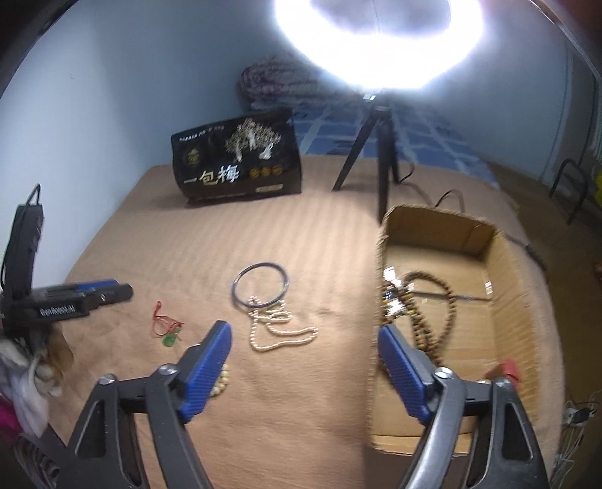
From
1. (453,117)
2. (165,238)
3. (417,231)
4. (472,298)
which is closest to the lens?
(472,298)

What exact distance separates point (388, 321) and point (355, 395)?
8.7 cm

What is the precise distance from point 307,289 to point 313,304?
2.1 centimetres

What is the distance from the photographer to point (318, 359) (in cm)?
22.1

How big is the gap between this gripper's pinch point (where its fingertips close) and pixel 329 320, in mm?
126

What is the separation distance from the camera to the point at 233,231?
1.183ft

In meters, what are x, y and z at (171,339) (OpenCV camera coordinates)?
(-0.166, 0.098, 0.246)

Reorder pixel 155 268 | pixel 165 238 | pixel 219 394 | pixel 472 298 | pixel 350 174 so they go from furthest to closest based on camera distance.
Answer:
pixel 350 174 → pixel 165 238 → pixel 155 268 → pixel 472 298 → pixel 219 394

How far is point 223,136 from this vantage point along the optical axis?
13.48 inches

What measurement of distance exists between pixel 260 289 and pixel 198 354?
0.203 meters

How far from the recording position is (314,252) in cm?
31.5

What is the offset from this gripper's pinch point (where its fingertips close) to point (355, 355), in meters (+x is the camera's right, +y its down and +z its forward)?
(0.052, 0.060, 0.090)

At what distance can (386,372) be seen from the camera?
198mm

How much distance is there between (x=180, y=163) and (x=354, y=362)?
428 mm

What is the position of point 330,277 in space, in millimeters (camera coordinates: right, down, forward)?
(34, 20, 286)

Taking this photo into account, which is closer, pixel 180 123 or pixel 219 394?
pixel 219 394

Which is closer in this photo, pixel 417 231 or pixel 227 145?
pixel 417 231

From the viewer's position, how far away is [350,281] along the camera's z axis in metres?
0.279

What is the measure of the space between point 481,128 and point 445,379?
1.827 metres

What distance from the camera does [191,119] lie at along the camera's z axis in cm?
68.5

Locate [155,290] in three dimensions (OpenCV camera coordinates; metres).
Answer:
(-0.223, 0.045, 0.297)

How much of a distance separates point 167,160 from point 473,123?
1.792 meters

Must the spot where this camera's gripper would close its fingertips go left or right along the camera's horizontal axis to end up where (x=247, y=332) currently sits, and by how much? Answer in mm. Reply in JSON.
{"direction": "left", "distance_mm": 64}

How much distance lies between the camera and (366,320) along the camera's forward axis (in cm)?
24.3

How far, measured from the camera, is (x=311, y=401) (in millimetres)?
193

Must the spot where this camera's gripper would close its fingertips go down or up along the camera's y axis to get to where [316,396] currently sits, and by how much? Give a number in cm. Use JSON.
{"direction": "down", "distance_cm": 9.4}
